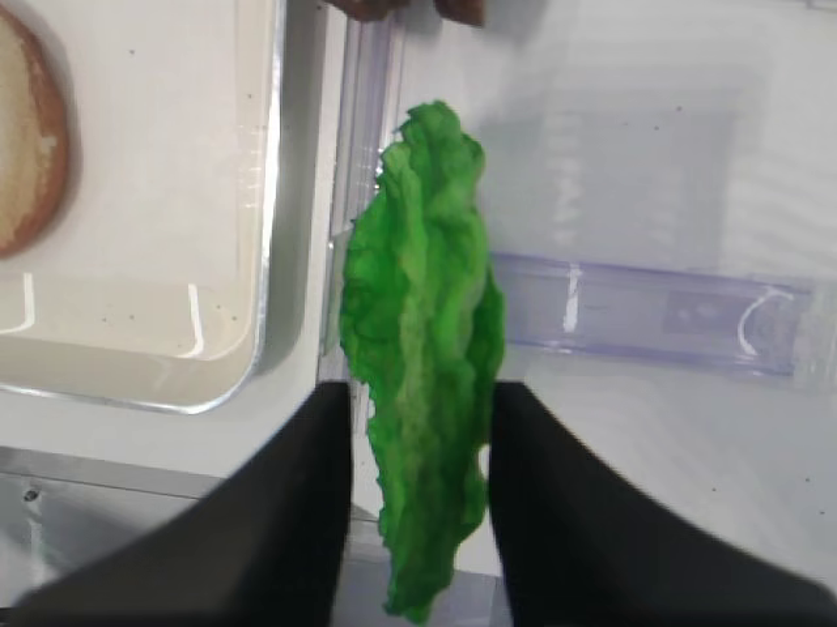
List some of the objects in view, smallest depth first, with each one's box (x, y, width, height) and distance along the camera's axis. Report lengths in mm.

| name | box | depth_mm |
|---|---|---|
| bread bun | [0, 5, 68, 252] | 213 |
| clear plastic container | [494, 255, 340, 132] | 229 |
| white tray | [0, 0, 285, 413] | 233 |

